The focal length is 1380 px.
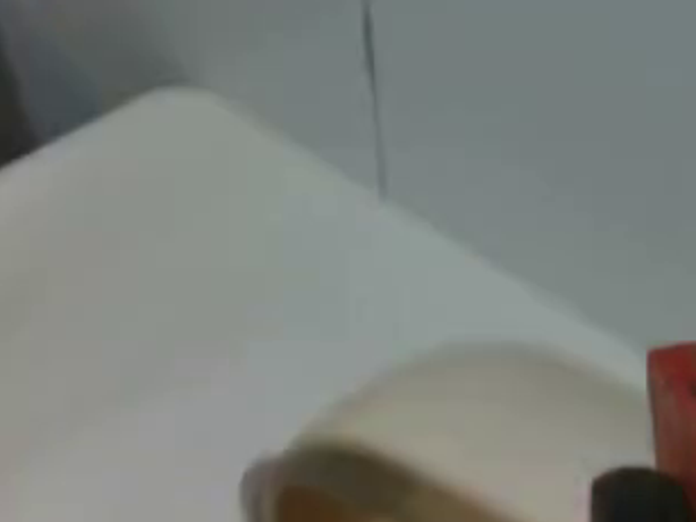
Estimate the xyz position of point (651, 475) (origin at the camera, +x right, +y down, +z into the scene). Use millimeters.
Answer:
(25, 18, 115)

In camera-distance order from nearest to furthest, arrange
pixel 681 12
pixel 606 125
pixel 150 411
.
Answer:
pixel 681 12, pixel 606 125, pixel 150 411

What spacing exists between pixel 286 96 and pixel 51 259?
0.188 metres

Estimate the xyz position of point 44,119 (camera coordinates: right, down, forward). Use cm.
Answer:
(-27.3, -12.9, 127.7)

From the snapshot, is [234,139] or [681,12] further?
[234,139]

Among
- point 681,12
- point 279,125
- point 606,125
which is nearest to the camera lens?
point 681,12

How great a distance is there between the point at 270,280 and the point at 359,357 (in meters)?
0.090

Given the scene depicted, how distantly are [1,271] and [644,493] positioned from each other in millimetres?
807

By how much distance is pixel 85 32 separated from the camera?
1.120 meters

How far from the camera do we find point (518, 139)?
77.0cm

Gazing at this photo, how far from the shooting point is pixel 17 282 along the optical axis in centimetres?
87.3

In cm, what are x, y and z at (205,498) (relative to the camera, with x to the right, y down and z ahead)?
(-7.3, 12.2, 73.2)

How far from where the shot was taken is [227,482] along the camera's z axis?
0.738 metres

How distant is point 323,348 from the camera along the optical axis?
809mm

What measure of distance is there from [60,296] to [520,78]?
316mm

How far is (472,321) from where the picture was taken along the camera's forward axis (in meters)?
0.817

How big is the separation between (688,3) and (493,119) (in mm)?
177

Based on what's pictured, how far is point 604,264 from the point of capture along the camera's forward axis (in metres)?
0.772

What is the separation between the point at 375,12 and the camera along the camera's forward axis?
2.650ft

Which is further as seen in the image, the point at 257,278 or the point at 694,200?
the point at 257,278

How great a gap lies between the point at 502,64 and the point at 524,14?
4.2 centimetres

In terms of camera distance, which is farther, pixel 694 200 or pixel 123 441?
pixel 123 441

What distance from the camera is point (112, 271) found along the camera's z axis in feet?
2.867
